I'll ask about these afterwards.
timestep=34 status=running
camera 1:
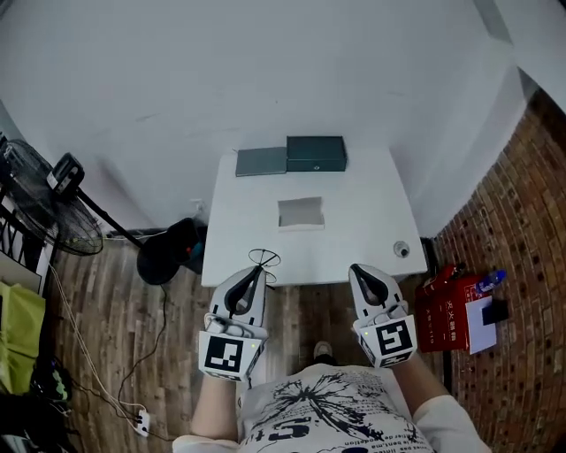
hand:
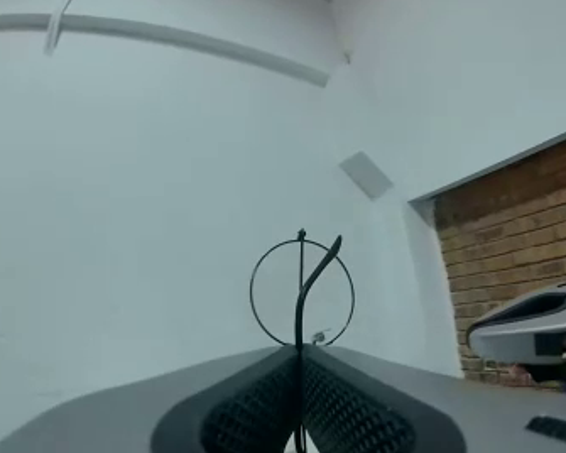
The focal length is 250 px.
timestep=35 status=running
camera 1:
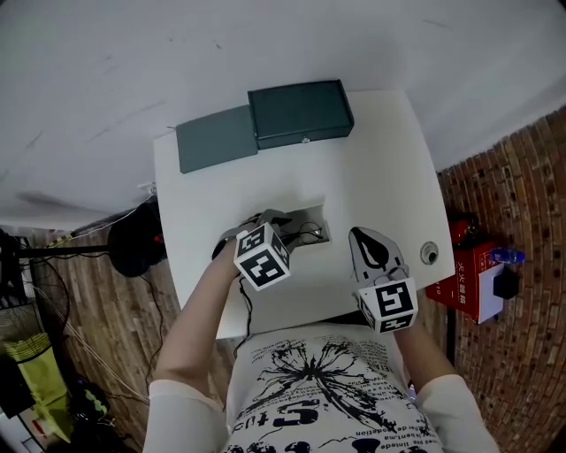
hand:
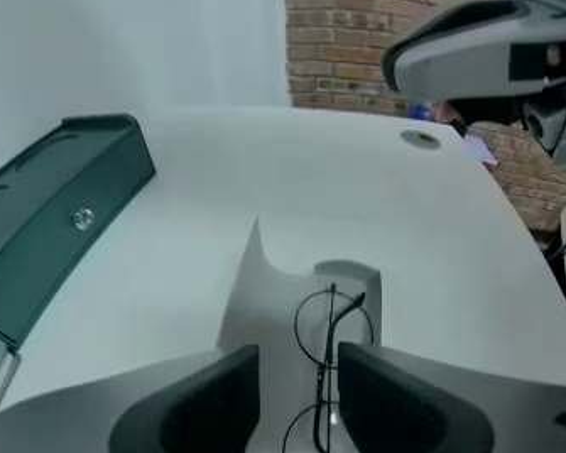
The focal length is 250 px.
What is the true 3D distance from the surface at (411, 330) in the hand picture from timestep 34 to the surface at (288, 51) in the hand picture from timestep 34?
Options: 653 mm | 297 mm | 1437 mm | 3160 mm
1437 mm
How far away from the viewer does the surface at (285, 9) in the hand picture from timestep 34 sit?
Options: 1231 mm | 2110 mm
1231 mm
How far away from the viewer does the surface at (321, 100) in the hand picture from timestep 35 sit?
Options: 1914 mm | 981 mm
981 mm
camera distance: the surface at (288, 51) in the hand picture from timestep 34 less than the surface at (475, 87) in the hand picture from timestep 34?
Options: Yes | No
No
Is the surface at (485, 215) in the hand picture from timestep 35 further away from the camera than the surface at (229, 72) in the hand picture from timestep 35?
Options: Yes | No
No
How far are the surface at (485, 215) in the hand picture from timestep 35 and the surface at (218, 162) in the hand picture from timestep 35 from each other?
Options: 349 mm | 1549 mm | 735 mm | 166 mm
349 mm
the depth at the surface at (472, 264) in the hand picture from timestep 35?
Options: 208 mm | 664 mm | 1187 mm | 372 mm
208 mm
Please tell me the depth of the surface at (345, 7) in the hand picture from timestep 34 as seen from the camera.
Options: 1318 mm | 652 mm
1318 mm
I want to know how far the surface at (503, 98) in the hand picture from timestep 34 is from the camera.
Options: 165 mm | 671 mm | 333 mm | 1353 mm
671 mm
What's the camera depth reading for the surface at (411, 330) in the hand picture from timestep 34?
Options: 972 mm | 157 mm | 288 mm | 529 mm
972 mm
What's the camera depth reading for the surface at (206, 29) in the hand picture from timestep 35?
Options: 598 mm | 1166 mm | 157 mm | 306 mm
598 mm
